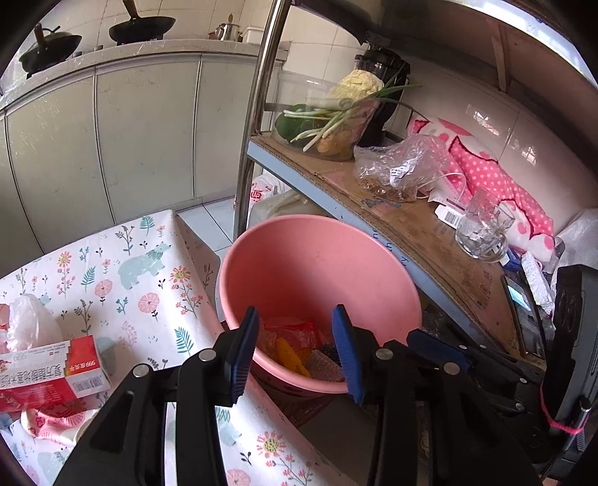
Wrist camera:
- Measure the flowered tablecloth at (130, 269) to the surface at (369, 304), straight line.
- ~0.315 m
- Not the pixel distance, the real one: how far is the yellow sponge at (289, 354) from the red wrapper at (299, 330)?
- ~0.060 m
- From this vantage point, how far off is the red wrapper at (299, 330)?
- ~0.400 m
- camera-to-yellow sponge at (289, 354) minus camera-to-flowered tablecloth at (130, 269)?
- ~0.155 m
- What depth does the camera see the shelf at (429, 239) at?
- ~0.288 m
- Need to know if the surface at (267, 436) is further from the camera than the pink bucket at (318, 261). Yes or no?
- no
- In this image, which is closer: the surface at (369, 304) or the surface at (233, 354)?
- the surface at (233, 354)
